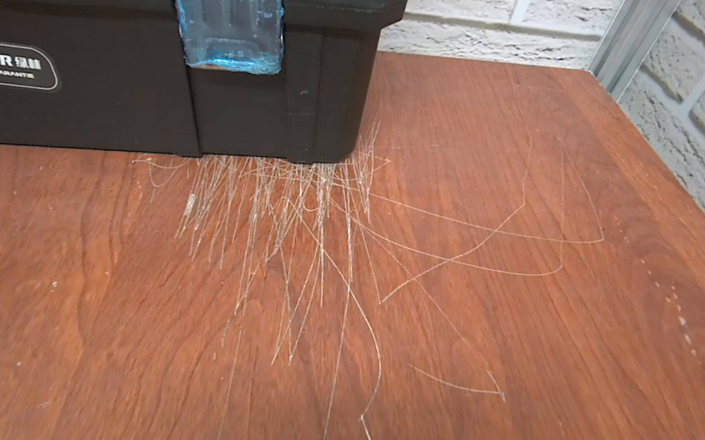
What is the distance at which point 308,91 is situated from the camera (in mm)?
235

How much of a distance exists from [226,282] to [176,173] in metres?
0.081

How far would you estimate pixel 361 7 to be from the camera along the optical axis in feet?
0.675

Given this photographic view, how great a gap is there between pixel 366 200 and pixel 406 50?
0.252 meters

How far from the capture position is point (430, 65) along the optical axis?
0.392 m

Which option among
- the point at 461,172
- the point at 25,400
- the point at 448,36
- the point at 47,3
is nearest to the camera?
the point at 25,400

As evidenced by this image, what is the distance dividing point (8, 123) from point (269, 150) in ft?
0.461

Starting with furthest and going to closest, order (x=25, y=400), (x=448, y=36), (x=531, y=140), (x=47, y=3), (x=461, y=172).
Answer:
(x=448, y=36), (x=531, y=140), (x=461, y=172), (x=47, y=3), (x=25, y=400)

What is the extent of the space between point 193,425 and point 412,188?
178mm

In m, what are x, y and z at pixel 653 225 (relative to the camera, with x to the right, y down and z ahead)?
(0.208, 0.004, 0.282)

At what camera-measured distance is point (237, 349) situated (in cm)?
18.0

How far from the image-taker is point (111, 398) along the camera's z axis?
0.160m

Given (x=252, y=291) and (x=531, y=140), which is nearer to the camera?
(x=252, y=291)

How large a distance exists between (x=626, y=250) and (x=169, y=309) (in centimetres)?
27.1

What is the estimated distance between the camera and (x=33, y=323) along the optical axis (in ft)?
0.579

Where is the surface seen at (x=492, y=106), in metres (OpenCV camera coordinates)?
(0.118, -0.088, 0.356)

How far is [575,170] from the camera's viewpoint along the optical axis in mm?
311

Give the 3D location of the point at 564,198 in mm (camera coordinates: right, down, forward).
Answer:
(148, -13, 287)

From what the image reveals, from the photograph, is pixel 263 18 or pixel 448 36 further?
pixel 448 36

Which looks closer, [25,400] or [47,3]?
[25,400]

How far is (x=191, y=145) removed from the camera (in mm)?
250

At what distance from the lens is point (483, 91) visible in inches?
14.59

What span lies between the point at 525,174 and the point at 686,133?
17.6 centimetres
